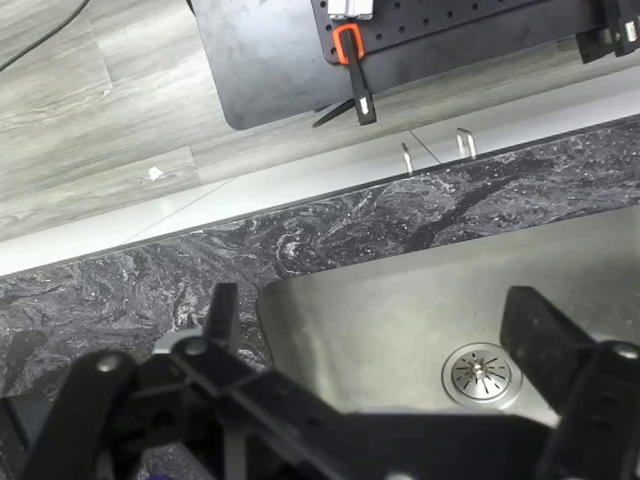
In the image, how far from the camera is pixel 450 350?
2.540ft

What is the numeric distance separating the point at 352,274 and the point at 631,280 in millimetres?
379

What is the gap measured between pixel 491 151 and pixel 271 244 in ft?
0.899

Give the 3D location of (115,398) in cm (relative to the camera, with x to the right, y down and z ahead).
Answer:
(-4.0, 3.1, 9.3)

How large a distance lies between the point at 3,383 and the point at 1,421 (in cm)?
9.7

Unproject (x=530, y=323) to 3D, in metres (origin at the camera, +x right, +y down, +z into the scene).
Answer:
(0.062, 0.025, 0.150)

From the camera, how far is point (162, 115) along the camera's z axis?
1432mm

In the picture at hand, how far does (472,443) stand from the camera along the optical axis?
90mm

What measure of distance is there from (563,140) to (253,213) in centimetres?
35.1

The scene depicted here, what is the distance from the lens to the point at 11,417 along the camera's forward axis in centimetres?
76.2

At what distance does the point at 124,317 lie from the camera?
647mm

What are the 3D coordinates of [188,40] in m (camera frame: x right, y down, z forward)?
(-0.372, -0.564, 1.360)

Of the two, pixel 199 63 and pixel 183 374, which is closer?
pixel 183 374

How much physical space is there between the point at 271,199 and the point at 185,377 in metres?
0.566

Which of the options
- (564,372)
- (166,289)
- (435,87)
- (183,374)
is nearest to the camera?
(183,374)

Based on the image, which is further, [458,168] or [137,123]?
[137,123]

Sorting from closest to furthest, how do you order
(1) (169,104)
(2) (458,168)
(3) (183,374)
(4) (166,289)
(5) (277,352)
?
(3) (183,374) → (2) (458,168) → (4) (166,289) → (5) (277,352) → (1) (169,104)

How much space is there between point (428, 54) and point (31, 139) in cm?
140.6

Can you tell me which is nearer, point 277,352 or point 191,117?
point 277,352

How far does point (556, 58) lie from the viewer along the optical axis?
1279mm

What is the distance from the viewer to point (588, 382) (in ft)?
0.329

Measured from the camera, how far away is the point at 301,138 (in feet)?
4.610

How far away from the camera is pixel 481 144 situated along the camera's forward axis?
0.626 meters
